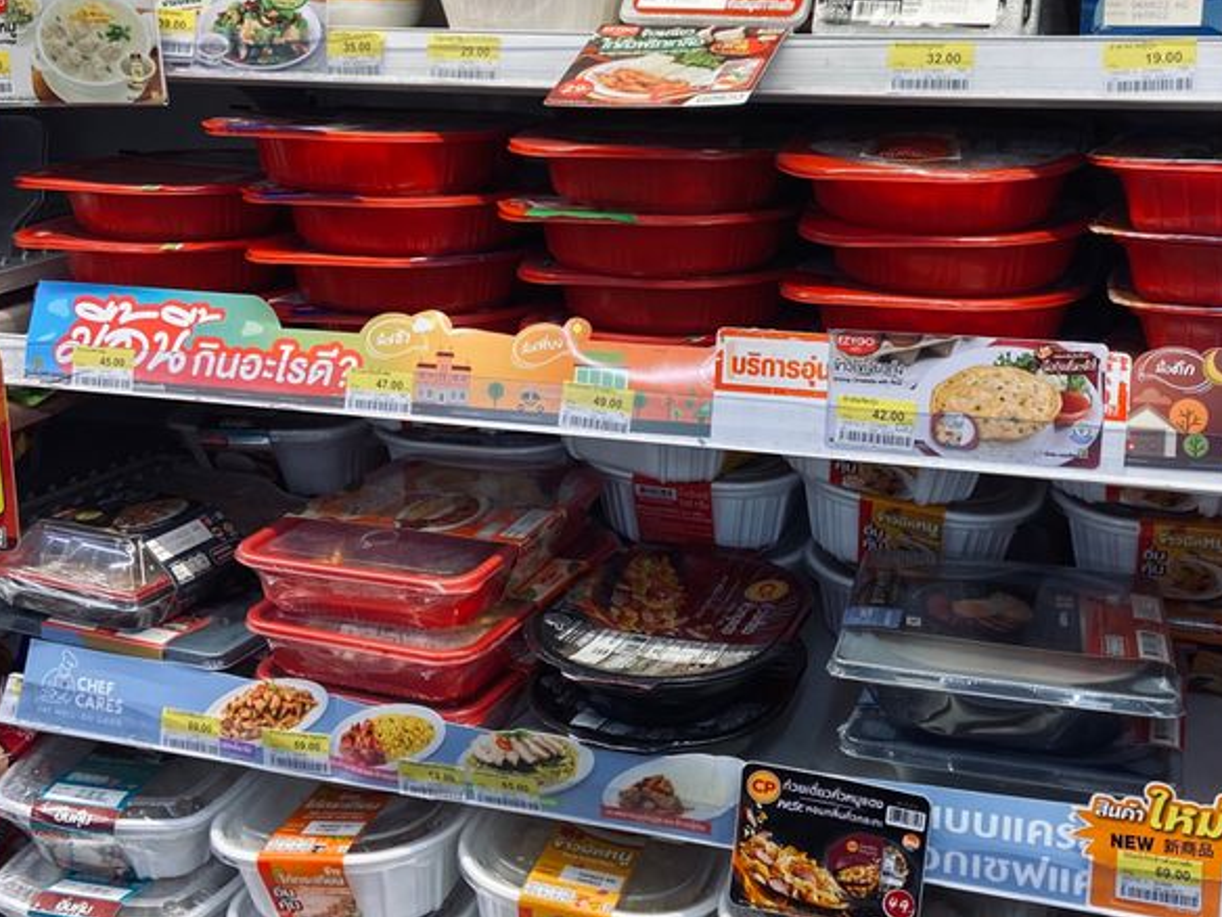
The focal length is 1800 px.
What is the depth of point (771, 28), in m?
1.022
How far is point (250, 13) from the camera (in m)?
1.105
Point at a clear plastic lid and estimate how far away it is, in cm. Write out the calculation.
Location: (1007, 635)
Endpoints: (848, 614), (1170, 660)
Span in the image = sqrt((1170 - 848)^2 + (660 - 614)^2) = 325 px
True span: about 20.4 cm
Distance from the camera = focal length * true span / span in the image = 1800 * 20.4 / 325 = 113.0 cm
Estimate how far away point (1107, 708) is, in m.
1.056
